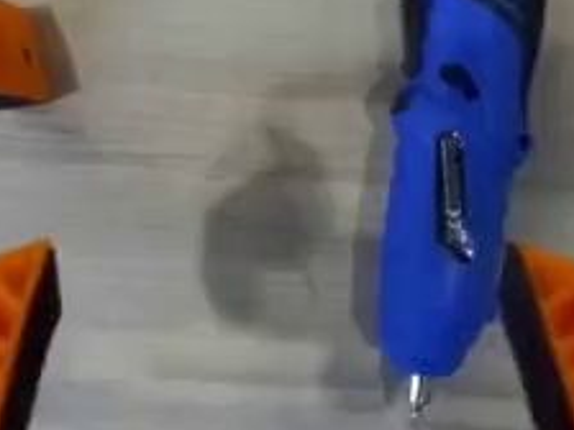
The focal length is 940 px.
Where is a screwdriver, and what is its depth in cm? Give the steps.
Position in the image: (475, 3)
Edge pixels: (392, 125), (528, 139)
Span in the image = sqrt((528 - 392)^2 + (139 - 125)^2) = 137 px
Physical span: about 5.1 cm
Distance from the camera = focal length * physical span / span in the image = 940 * 5.1 / 137 = 35.0 cm
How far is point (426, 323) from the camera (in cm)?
35.4
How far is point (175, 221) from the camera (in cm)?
39.7
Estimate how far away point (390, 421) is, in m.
0.401
